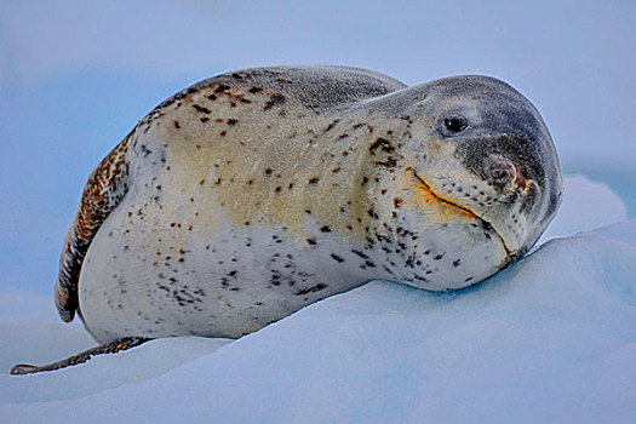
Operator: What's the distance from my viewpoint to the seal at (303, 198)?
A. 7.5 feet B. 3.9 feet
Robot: A
